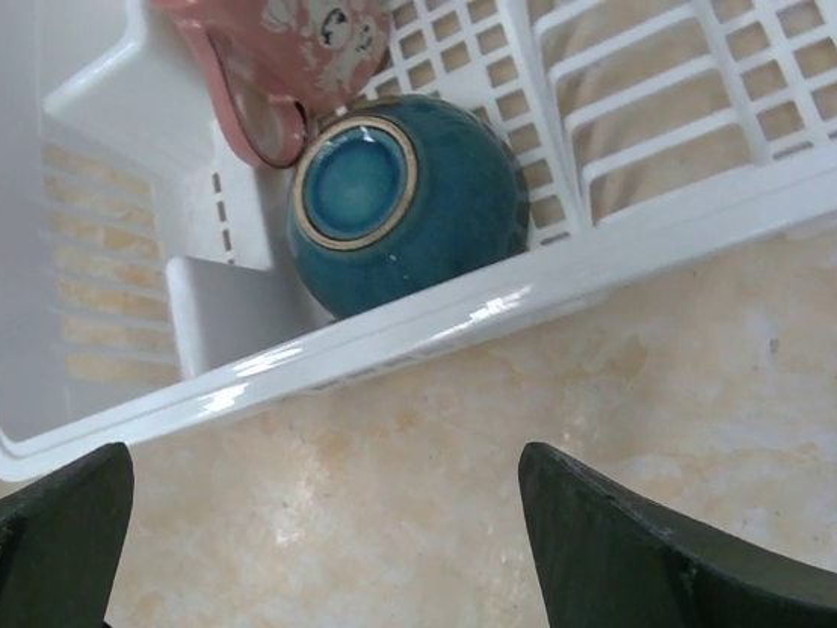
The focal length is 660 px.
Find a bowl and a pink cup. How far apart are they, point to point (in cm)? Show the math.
Bowl: pixel (407, 189), depth ~ 27.3 cm
Pink cup: pixel (287, 53), depth ~ 32.2 cm
Difference in the image plane ~ 9.8 cm
Depth difference = 32.2 - 27.3 = 4.9 cm
Distance = sqrt(difference in the image plane**2 + depth difference**2) = sqrt(9.8**2 + 4.9**2) = 11.0 cm
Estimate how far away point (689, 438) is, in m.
0.284
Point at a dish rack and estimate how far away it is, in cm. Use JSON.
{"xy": [713, 124], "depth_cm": 28.3}
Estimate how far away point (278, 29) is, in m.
0.307
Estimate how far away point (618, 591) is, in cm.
9.7
